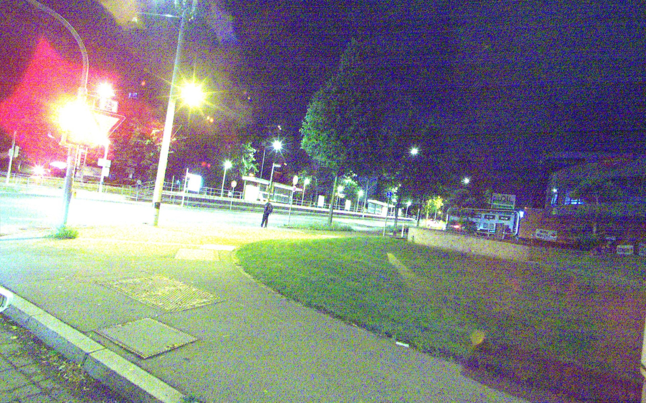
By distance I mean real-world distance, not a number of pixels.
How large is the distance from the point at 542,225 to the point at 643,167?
60.7 feet

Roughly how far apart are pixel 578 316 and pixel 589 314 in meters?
0.18

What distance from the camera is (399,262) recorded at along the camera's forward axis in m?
6.60

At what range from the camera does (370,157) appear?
23394mm

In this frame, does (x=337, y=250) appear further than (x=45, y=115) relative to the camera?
No

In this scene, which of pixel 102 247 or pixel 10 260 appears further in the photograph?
pixel 10 260

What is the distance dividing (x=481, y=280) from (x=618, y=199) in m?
8.21

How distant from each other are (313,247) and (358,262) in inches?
90.5

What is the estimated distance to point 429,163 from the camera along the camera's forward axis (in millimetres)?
35536

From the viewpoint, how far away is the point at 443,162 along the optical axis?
44.4 m

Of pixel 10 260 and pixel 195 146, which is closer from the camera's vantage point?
pixel 10 260

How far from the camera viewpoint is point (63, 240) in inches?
324

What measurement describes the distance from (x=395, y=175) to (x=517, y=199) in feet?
112

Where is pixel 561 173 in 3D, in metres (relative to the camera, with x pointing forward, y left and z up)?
(50.47, -35.98, 5.42)

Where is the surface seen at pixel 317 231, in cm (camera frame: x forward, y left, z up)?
(2089, 47, -125)

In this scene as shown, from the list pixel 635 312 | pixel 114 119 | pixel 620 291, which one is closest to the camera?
pixel 635 312

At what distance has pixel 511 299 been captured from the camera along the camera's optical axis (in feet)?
16.8

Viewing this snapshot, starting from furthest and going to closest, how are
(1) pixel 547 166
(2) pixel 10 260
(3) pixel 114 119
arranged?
1. (1) pixel 547 166
2. (2) pixel 10 260
3. (3) pixel 114 119

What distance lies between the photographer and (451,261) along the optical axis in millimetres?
6568

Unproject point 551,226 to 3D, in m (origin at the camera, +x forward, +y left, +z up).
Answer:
(55.23, -37.73, -2.57)

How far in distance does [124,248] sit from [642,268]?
12647 mm

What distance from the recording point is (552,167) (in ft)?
183

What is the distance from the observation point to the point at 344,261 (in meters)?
6.83
